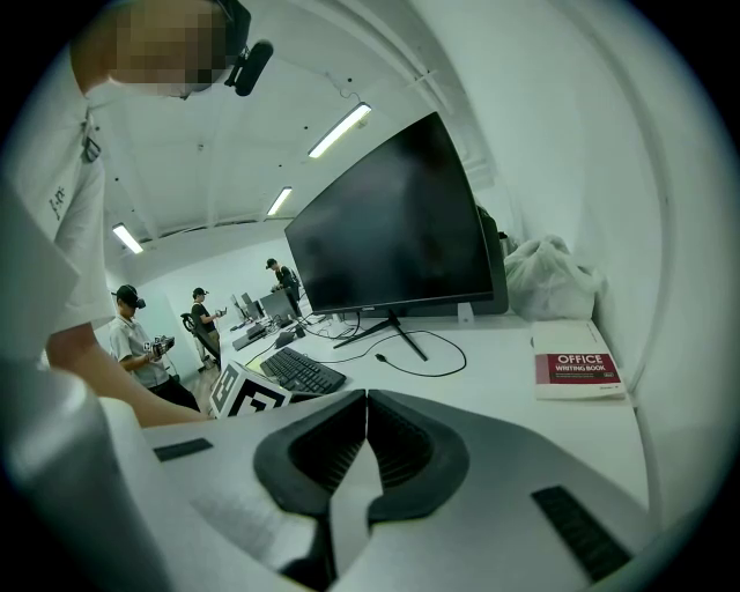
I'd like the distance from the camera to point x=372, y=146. Point x=372, y=146 sits about 110.4 in away.
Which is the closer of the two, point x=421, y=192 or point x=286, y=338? Going with point x=421, y=192.
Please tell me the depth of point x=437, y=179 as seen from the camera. The depth is 10.2 in.
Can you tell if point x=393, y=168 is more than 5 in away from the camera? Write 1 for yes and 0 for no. 1
